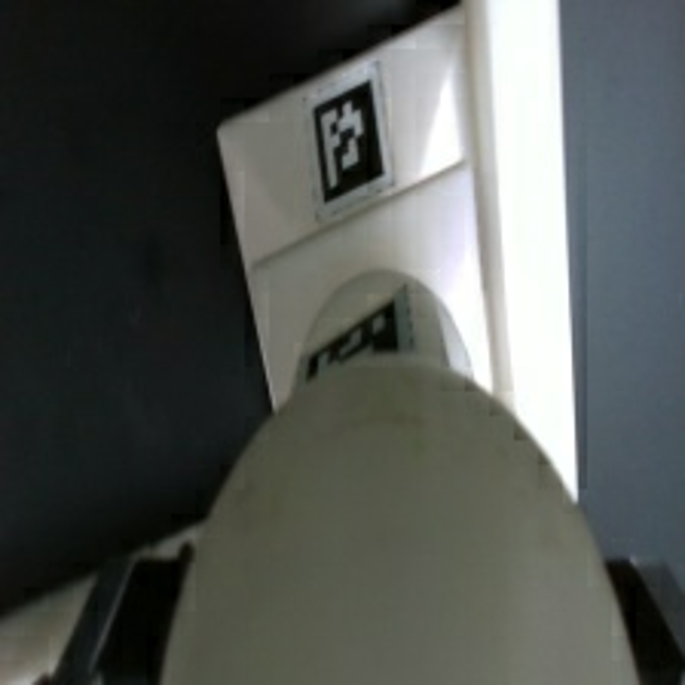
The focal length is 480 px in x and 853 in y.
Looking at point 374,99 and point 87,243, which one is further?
point 87,243

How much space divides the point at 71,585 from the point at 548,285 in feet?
0.679

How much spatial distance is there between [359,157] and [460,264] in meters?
0.041

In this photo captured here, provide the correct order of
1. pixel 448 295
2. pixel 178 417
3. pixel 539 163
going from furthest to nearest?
pixel 178 417 → pixel 448 295 → pixel 539 163

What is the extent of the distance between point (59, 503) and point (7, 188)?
7.5cm

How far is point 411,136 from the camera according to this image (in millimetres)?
157

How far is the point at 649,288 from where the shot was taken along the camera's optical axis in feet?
0.635

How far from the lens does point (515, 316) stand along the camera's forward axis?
160mm

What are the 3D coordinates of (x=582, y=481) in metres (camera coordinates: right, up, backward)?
(0.103, -0.036, -0.213)

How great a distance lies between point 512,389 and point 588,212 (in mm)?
53

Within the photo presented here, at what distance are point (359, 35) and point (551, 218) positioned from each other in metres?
0.072

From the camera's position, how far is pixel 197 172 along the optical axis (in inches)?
6.88

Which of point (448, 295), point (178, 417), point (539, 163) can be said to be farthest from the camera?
point (178, 417)

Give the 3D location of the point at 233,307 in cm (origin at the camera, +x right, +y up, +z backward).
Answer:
(-4.4, 0.6, -18.7)

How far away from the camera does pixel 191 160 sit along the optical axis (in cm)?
17.4

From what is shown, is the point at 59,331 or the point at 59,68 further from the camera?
the point at 59,331

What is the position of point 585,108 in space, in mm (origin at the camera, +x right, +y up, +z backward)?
(86, 47, -176)

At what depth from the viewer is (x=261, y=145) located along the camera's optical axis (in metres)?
0.160

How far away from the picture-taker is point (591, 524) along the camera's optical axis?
219mm

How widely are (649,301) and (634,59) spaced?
0.183 ft

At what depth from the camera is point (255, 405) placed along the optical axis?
19.7cm

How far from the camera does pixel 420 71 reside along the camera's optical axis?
155 mm

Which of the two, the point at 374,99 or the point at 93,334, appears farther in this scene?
the point at 93,334
